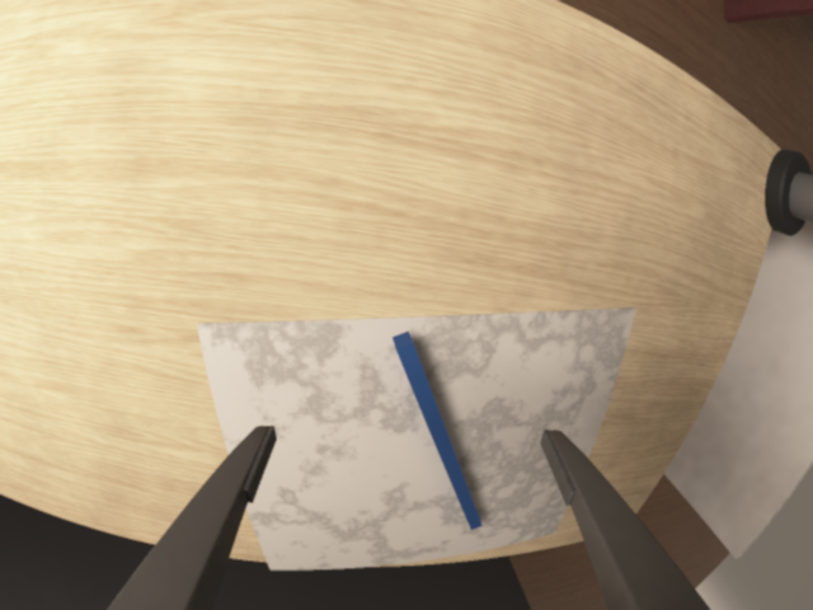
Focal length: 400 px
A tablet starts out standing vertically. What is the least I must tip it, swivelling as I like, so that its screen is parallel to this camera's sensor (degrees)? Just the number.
66

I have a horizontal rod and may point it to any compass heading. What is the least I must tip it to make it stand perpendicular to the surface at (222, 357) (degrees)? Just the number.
90

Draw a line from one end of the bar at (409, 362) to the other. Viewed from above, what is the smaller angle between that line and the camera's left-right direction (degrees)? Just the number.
72

